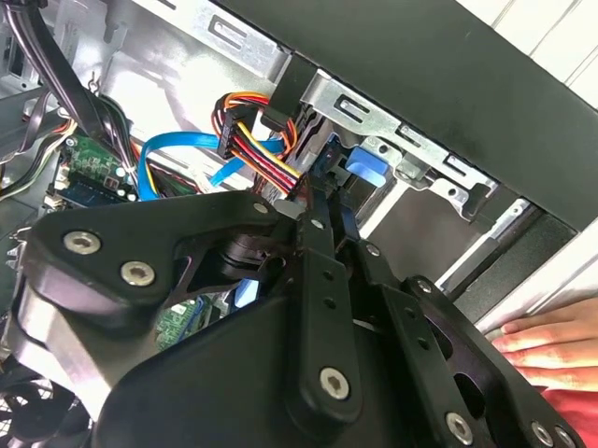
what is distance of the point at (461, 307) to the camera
It's about 16.6 centimeters away.

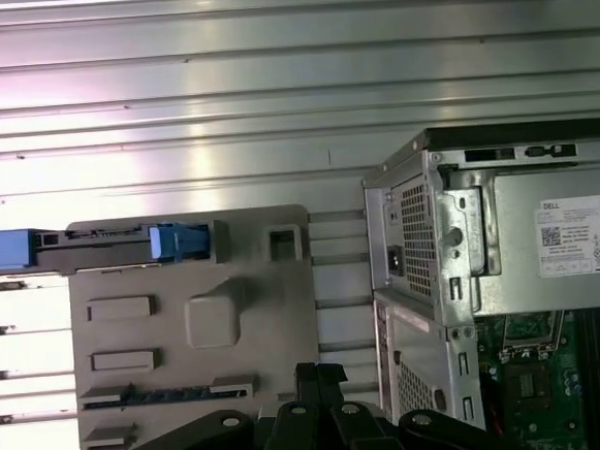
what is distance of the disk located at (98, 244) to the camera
It's about 21.6 centimeters away.

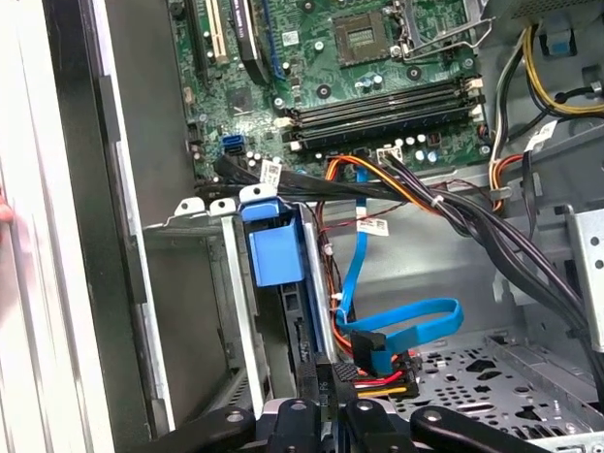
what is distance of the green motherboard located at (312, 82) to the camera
It's about 32.7 centimeters away.

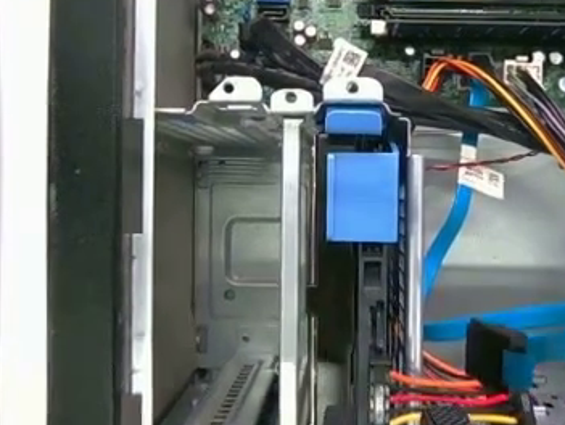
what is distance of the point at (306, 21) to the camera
It's about 32.5 centimeters away.

